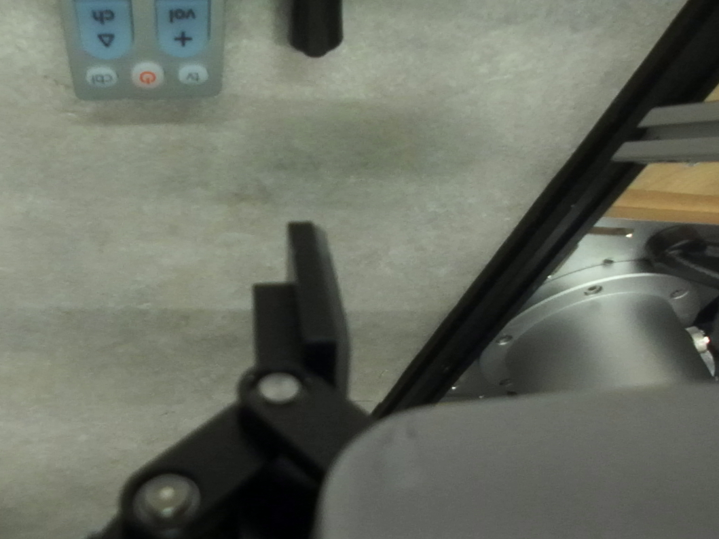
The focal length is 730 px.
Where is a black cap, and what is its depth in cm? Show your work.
Pixel: (316, 1)
Endpoints: (290, 19), (341, 17)
Size in pixels = √((341 - 290)² + (19 - 17)²) = 51 px
True size ≈ 1.6 cm
Distance = focal length × true size / size in pixels = 730 × 1.6 / 51 = 22.9 cm
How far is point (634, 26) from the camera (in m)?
0.262
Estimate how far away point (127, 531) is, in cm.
9.3
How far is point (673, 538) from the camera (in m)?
0.066
